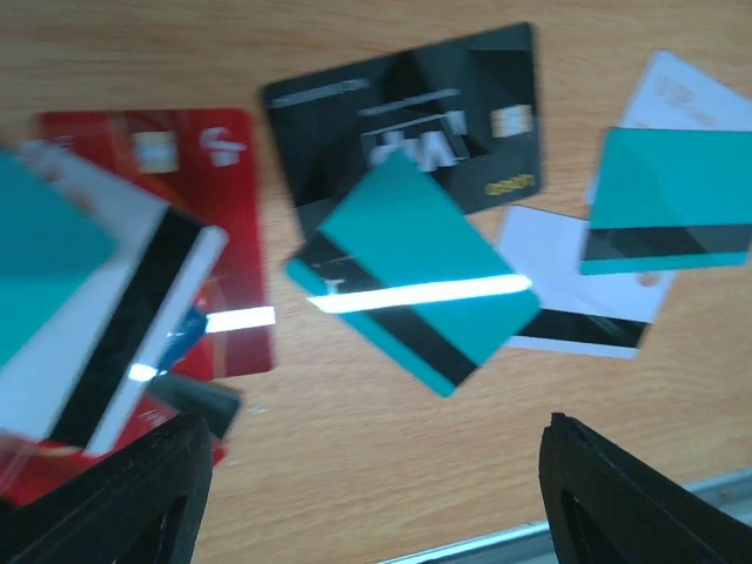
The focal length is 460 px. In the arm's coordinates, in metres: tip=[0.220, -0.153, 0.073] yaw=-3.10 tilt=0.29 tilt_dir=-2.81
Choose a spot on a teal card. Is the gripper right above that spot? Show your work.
Teal card: pixel (395, 263)
Going straight down, the gripper lands at: (322, 310)
Gap right in the picture ~ 0.025 m
Gap up in the picture ~ 0.015 m
Picture right, in the arm's axes = (cos(yaw), sin(yaw)) = (cos(-3.10), sin(-3.10)) = (-0.999, -0.042)
Picture up, in the arm's axes = (-sin(yaw), cos(yaw)) = (0.042, -0.999)
Move = gap right * picture right + gap up * picture up = 0.025 * (-0.999, -0.042) + 0.015 * (0.042, -0.999) = (-0.024, -0.016) m
Target = tip + move = (0.220, -0.153) + (-0.024, -0.016) = (0.196, -0.169) m
Distance to move = sqrt((-0.024)**2 + (-0.016)**2) = 0.029 m
Lined up (within 0.02 m)? 0.029 >= 0.02, so no
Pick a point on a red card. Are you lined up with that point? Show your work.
Red card: pixel (186, 155)
Going straight down, the gripper lands at: (322, 310)
Gap right in the picture ~ -0.037 m
Gap up in the picture ~ 0.052 m
Picture right, in the arm's axes = (cos(yaw), sin(yaw)) = (cos(-3.10), sin(-3.10)) = (-0.999, -0.042)
Picture up, in the arm's axes = (-sin(yaw), cos(yaw)) = (0.042, -0.999)
Move = gap right * picture right + gap up * picture up = -0.037 * (-0.999, -0.042) + 0.052 * (0.042, -0.999) = (0.039, -0.050) m
Target = tip + move = (0.220, -0.153) + (0.039, -0.050) = (0.259, -0.203) m
Distance to move = sqrt(0.039**2 + (-0.050)**2) = 0.063 m
Lined up (within 0.02 m)? 0.063 >= 0.02, so no
